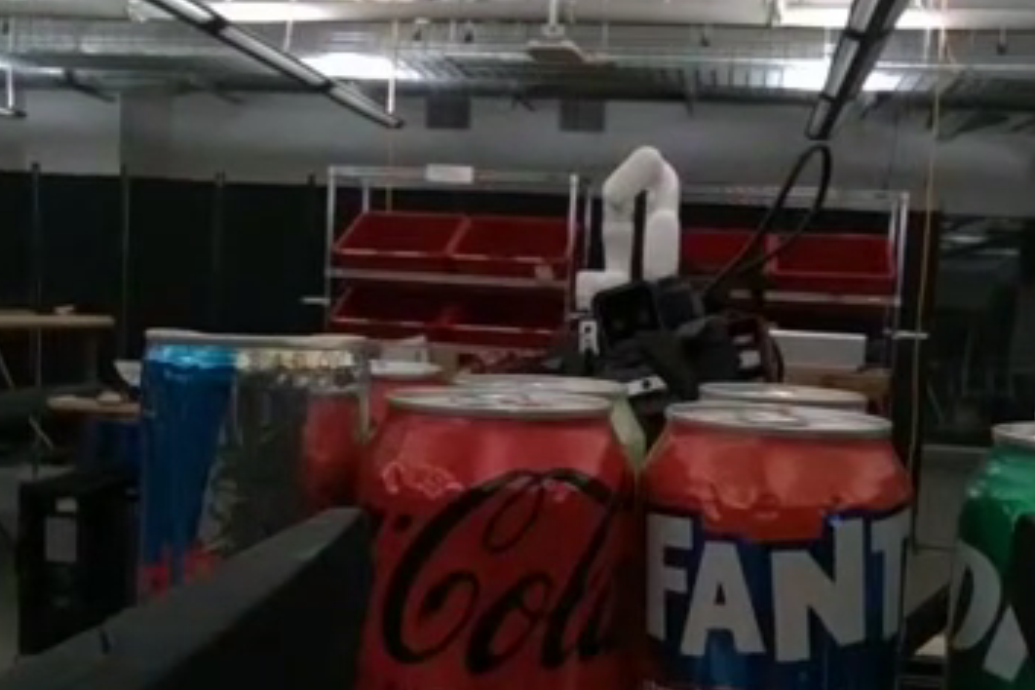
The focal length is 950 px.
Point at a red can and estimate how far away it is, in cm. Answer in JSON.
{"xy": [776, 486], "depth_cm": 20.2}
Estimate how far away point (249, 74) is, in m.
4.891
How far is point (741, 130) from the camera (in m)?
4.881
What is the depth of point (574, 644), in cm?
21.0
